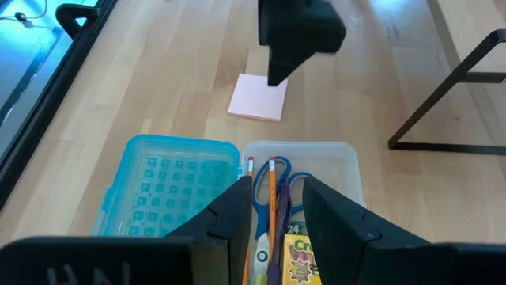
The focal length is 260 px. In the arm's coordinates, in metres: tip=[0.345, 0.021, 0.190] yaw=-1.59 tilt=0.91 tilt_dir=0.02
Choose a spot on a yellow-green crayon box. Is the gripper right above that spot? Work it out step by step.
Yellow-green crayon box: pixel (301, 273)
Where the gripper would land: (275, 255)
Error right in the picture ≈ 0.024 m
Error up in the picture ≈ -0.017 m
Picture right, in the arm's axes = (cos(yaw), sin(yaw)) = (cos(-1.59), sin(-1.59)) = (-0.019, -1.000)
Picture up, in the arm's axes = (-sin(yaw), cos(yaw)) = (1.000, -0.019)
Move = error right × picture right + error up × picture up = 0.024 × (-0.019, -1.000) + (-0.017) × (1.000, -0.019) = (-0.017, -0.024) m
Goal = tip + move = (0.345, 0.021) + (-0.017, -0.024) = (0.328, -0.003) m
Distance to move = √((-0.017)² + (-0.024)²) = 0.029 m
Lined up (within 0.02 m)? 0.029 ≥ 0.02, so no
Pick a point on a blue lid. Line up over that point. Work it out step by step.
Blue lid: pixel (176, 170)
Where the gripper would land: (275, 255)
Error right in the picture ≈ -0.119 m
Error up in the picture ≈ 0.103 m
Picture right, in the arm's axes = (cos(yaw), sin(yaw)) = (cos(-1.59), sin(-1.59)) = (-0.019, -1.000)
Picture up, in the arm's axes = (-sin(yaw), cos(yaw)) = (1.000, -0.019)
Move = error right × picture right + error up × picture up = -0.119 × (-0.019, -1.000) + 0.103 × (1.000, -0.019) = (0.105, 0.117) m
Goal = tip + move = (0.345, 0.021) + (0.105, 0.117) = (0.450, 0.138) m
Distance to move = √(0.105² + 0.117²) = 0.157 m
Lined up to begin with (within 0.02 m)? 0.157 ≥ 0.02, so no
